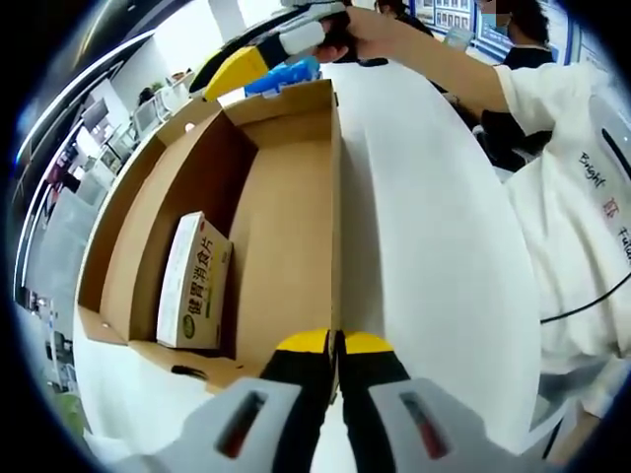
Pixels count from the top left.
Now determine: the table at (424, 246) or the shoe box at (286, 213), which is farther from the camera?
shoe box
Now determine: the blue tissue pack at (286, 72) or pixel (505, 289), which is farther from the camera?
blue tissue pack at (286, 72)
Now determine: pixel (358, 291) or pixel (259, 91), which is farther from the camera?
pixel (259, 91)
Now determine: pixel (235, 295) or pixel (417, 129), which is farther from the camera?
pixel (417, 129)
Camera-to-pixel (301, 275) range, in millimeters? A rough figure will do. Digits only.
184
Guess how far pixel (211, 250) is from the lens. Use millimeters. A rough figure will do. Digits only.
169
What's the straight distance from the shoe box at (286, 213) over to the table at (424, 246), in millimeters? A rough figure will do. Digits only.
146
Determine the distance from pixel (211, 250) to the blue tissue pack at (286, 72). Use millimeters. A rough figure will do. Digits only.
245
